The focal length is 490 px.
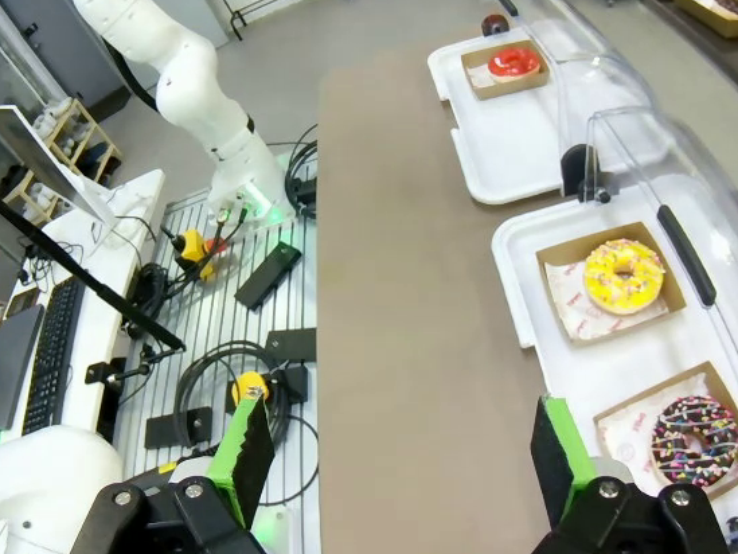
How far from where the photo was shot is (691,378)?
41.4 cm

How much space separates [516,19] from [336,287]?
18.14 inches

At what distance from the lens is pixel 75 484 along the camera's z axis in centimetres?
52.3

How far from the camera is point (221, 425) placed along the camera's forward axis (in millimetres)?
782

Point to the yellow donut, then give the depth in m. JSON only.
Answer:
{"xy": [623, 276], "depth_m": 0.499}

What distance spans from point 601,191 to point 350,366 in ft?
1.25

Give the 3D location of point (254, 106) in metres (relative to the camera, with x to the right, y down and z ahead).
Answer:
(-0.738, -1.093, 2.957)

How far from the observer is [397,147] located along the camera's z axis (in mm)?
812

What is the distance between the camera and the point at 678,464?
35.9 cm

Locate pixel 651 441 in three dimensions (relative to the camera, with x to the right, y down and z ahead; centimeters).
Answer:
(28.1, 16.5, 41.1)

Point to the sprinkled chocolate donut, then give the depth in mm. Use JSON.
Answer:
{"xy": [694, 441], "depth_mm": 367}

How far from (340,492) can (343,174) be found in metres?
0.52

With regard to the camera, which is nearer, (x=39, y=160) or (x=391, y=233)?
(x=391, y=233)

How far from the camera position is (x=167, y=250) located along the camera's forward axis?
112.5cm

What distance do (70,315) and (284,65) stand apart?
8.865 ft

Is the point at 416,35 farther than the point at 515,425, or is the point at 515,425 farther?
the point at 416,35

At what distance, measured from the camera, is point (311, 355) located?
791 millimetres

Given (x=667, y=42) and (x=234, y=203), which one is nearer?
(x=234, y=203)

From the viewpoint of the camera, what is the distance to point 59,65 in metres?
3.66
